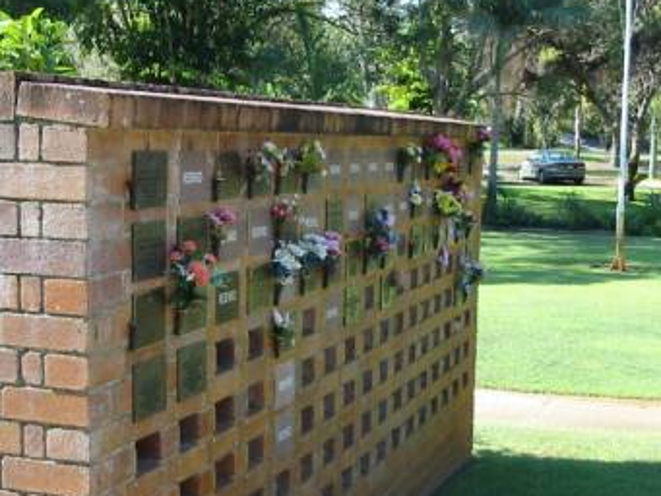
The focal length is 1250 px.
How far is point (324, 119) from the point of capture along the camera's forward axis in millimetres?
4849

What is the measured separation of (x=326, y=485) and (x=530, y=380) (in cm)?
678

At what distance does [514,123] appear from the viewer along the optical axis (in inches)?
2802

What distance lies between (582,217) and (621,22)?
949cm

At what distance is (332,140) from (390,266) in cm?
111

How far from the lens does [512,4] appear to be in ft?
122

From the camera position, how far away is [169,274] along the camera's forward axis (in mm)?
3689

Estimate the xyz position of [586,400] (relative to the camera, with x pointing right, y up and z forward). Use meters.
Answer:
(2.27, -1.35, 10.99)

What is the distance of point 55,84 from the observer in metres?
3.30

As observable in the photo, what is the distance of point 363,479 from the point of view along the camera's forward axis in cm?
577

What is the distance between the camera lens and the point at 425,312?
691cm

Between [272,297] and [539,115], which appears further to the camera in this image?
[539,115]

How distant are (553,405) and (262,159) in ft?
22.9

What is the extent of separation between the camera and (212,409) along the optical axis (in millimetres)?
4124

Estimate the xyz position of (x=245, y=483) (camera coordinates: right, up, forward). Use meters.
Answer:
(-0.30, -0.83, 4.42)

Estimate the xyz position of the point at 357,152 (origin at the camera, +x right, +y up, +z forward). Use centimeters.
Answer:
(12, 41, 546)

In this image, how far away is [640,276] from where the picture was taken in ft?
76.0

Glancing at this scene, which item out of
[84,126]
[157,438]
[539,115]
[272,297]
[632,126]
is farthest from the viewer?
[539,115]

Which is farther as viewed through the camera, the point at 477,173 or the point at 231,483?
the point at 477,173

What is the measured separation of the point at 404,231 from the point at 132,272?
2.99m

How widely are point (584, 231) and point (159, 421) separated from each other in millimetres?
32184

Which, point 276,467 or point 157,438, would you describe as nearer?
point 157,438

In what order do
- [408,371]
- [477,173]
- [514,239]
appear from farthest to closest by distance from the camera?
1. [514,239]
2. [477,173]
3. [408,371]
